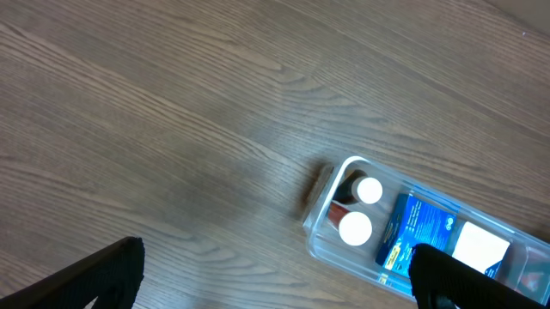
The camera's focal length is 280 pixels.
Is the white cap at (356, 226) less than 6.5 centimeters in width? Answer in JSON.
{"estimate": true}
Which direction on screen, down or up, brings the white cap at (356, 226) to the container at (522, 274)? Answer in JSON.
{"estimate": "down"}
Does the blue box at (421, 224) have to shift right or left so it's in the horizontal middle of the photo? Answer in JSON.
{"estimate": "left"}
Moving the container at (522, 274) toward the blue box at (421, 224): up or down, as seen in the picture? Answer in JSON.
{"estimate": "up"}
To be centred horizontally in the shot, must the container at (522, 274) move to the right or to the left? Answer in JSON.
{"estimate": "left"}
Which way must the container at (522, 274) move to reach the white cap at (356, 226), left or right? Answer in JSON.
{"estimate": "left"}
